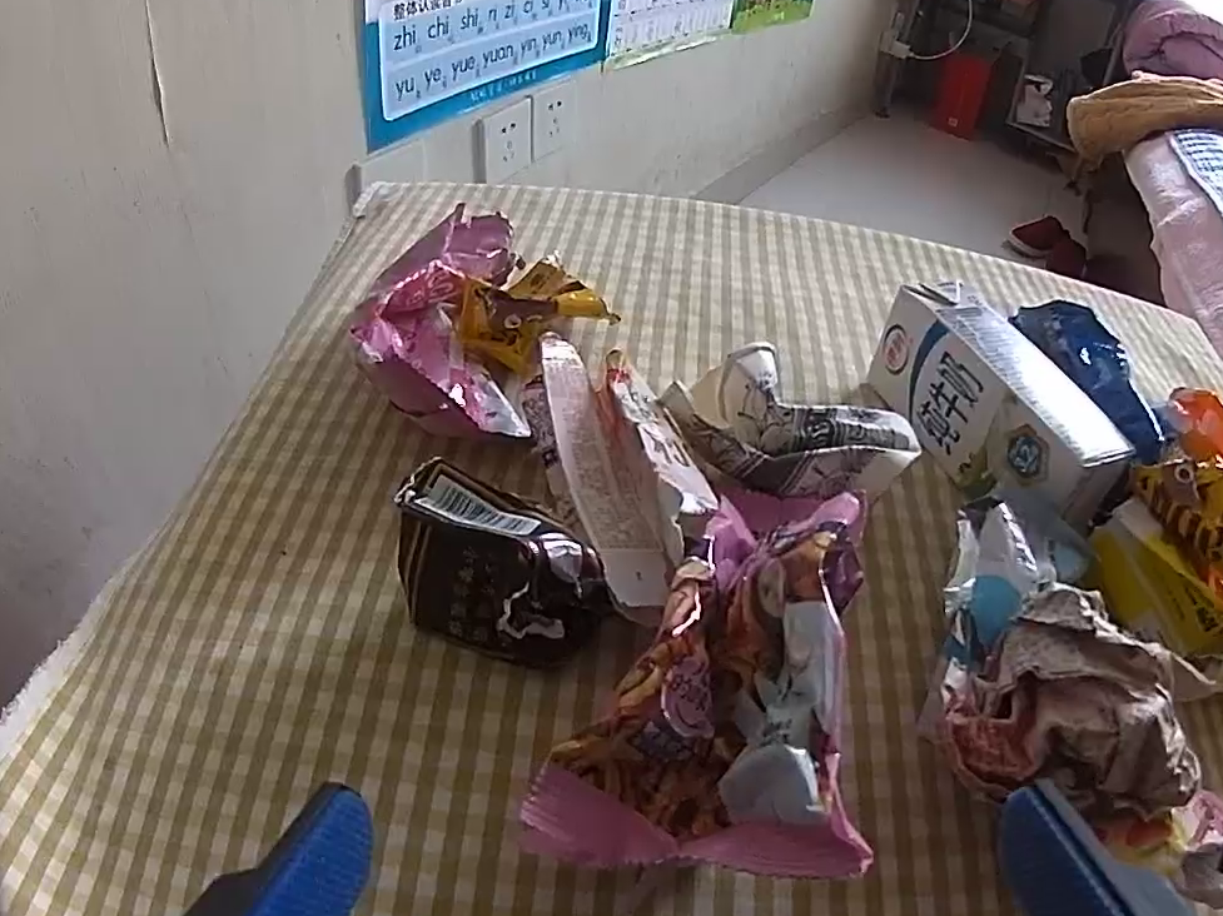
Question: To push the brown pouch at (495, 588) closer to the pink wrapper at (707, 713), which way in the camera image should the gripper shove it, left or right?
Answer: Right.

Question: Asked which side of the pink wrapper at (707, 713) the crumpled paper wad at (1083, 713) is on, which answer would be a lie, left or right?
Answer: Left.

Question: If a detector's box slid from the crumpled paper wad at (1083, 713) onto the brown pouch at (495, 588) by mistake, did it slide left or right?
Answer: Left.

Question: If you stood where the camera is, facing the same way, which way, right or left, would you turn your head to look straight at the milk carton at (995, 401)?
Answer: Right.

